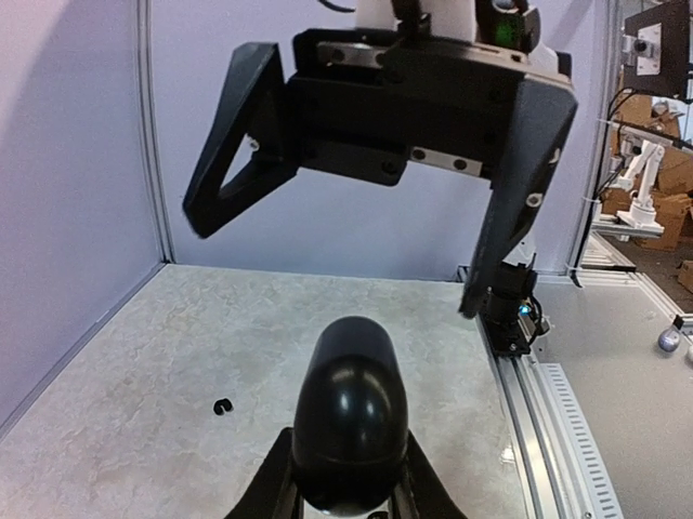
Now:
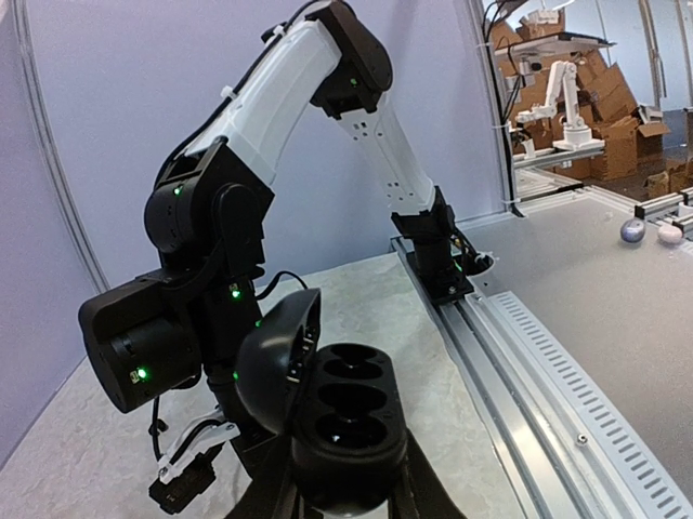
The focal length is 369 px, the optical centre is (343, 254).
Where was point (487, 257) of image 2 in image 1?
[546, 322]
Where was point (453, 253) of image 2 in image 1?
[520, 310]
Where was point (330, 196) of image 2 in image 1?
[420, 211]
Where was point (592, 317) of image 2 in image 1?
[618, 412]
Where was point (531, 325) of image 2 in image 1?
[570, 404]
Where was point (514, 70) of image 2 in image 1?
[617, 146]
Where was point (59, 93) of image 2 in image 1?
[170, 17]
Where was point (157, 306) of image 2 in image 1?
moved
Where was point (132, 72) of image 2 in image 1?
[259, 23]
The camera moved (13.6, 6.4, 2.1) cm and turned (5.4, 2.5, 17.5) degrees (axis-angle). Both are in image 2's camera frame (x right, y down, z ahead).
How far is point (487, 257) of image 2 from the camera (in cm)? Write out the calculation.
Same point in image 1: (546, 322)
Lens distortion: too large to triangulate
Depth ≈ 60.6 cm
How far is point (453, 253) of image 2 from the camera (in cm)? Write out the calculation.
Same point in image 1: (520, 310)
Lens distortion: too large to triangulate
Depth ≈ 60.2 cm
